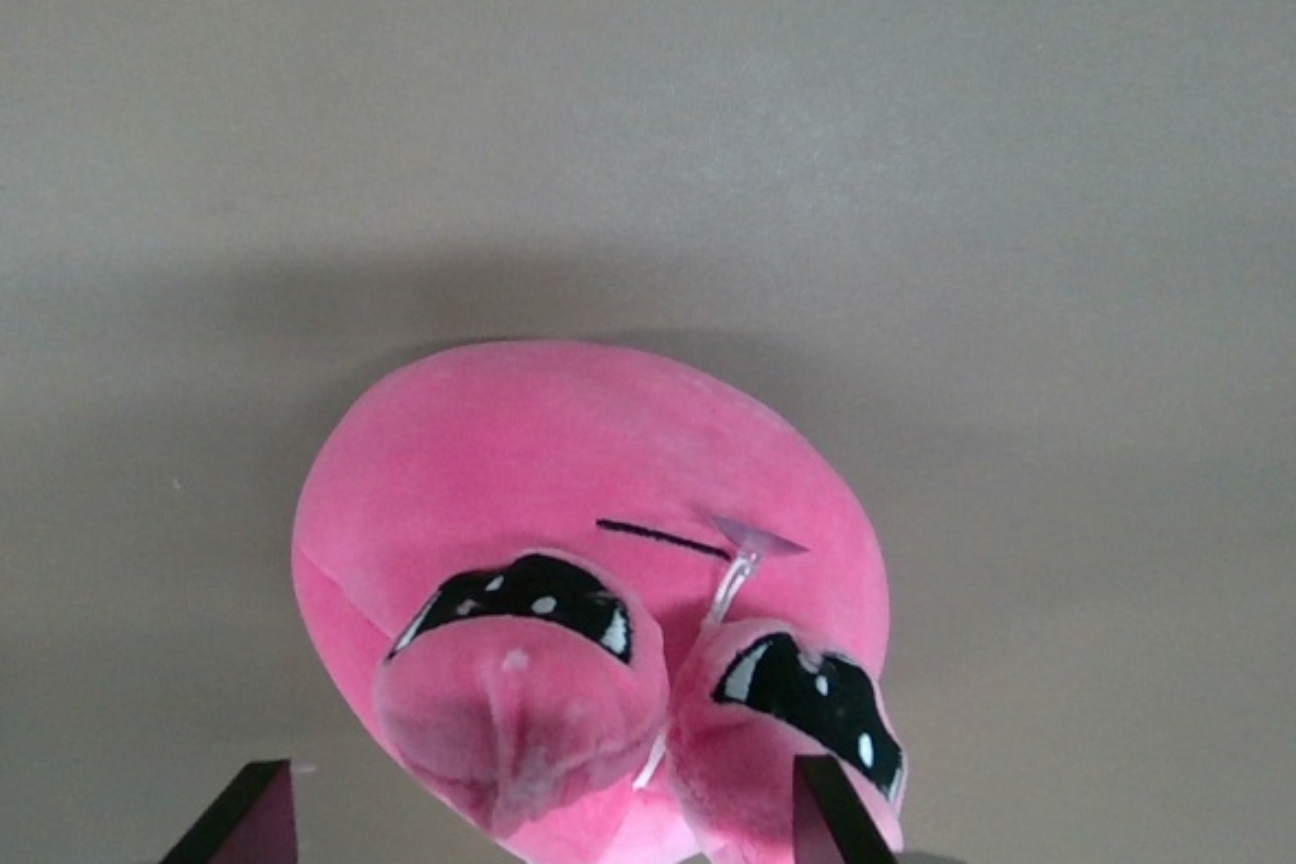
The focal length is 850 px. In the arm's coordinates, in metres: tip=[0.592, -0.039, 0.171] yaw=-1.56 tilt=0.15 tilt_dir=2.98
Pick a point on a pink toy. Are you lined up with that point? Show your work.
Pink toy: at (515, 558)
Where the gripper would land: (547, 752)
Offset right in the image ≈ -0.011 m
Offset up in the image ≈ 0.023 m
Image right, in the arm's axes = (cos(yaw), sin(yaw)) = (cos(-1.56), sin(-1.56)) = (0.011, -1.000)
Image up, in the arm's axes = (-sin(yaw), cos(yaw)) = (1.000, 0.011)
Move = offset right × image right + offset up × image up = -0.011 × (0.011, -1.000) + 0.023 × (1.000, 0.011) = (0.023, 0.011) m
Target = tip + move = (0.592, -0.039) + (0.023, 0.011) = (0.615, -0.028) m
Length of the move = √(0.023² + 0.011²) = 0.025 m
Lined up (within 0.02 m)? 0.025 ≥ 0.02, so no
